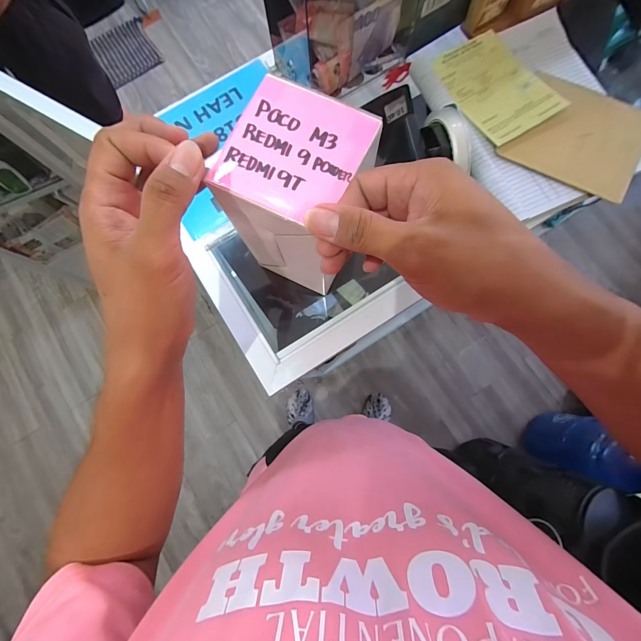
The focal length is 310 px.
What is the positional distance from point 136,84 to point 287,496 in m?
2.184

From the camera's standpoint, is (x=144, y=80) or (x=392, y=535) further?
(x=144, y=80)

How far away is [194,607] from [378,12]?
1.792ft

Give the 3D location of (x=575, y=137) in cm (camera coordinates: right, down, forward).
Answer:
(30.9, -22.3, 37.5)

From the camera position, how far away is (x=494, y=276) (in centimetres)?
14.9

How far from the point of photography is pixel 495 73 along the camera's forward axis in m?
0.391

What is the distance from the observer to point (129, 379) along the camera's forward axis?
20.1 centimetres

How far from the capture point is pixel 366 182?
0.595 feet

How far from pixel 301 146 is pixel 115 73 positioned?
224.5cm

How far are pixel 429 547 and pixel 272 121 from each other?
30.4cm

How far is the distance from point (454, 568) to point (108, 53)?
2.577 metres

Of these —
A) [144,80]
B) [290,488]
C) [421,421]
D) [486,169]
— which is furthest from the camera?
[144,80]

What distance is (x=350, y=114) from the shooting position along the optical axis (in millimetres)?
215

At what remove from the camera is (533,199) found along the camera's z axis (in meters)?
0.365

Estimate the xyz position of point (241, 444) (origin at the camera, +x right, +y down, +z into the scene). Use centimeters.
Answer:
(-34.8, 54.6, 136.6)

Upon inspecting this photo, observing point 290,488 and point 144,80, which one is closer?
point 290,488

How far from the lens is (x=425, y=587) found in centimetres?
17.6

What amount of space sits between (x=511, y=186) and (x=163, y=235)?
1.268 ft

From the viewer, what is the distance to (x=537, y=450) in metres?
1.249

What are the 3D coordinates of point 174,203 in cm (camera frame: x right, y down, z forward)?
(-7.8, -6.3, 16.6)

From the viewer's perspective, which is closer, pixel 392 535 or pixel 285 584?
pixel 285 584

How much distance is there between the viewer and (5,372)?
58.67 inches

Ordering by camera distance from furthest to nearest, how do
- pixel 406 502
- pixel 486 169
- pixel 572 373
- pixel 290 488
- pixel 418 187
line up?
pixel 486 169 > pixel 290 488 > pixel 406 502 > pixel 572 373 > pixel 418 187
